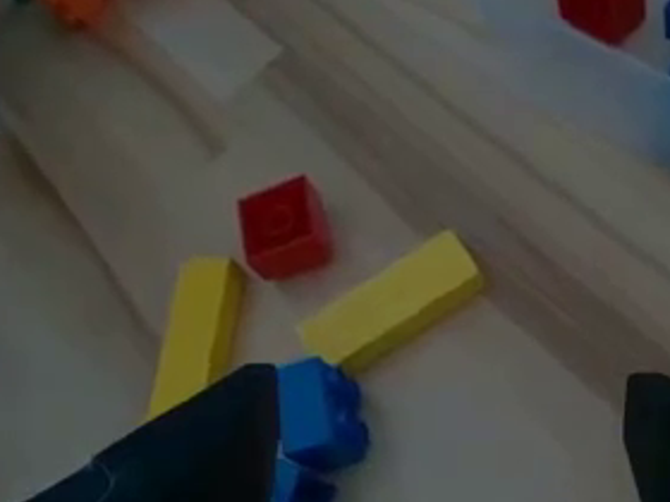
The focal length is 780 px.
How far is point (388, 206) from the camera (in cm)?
33.1
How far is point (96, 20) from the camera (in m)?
0.454
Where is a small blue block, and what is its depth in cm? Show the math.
Pixel: (324, 433)
Edges: (308, 358), (331, 468)
Apparent span = sqrt((331 - 308)^2 + (468 - 358)^2) = 112 px
Actual span ≈ 4.0 cm
Depth = focal length * actual span / apparent span = 780 * 4.0 / 112 = 27.9 cm
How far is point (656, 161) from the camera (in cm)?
29.9
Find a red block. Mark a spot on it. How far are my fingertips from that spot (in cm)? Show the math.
Where the fingertips would meet: at (465, 393), depth ≈ 10.9 cm
Red block: at (288, 237), depth ≈ 31.9 cm
Ahead = object depth - fingertip depth = 31.9 - 10.9 = 21.0 cm
Right of the fingertips ≈ -5.2 cm
Down from the fingertips ≈ -2.8 cm
Straight-line distance = sqrt(ahead^2 + right^2 + down^2) = sqrt(21.0^2 + (-5.2)^2 + (-2.8)^2) = 21.8 cm
